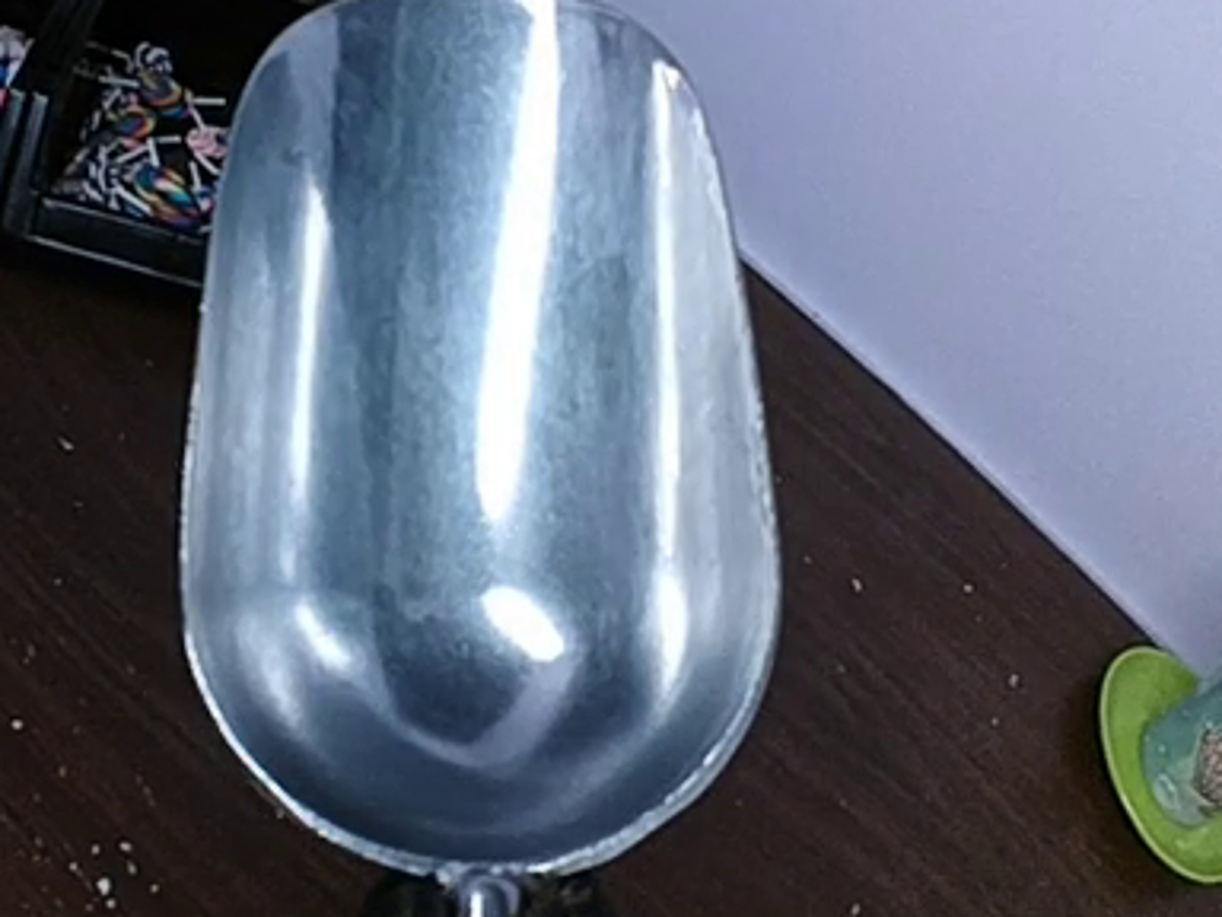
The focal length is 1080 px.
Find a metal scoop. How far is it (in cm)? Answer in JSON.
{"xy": [478, 561], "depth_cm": 11.3}
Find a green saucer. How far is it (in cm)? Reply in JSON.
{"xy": [1144, 682], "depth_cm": 52.8}
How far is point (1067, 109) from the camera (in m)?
0.53
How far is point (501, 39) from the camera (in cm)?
13.5
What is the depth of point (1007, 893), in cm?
41.8
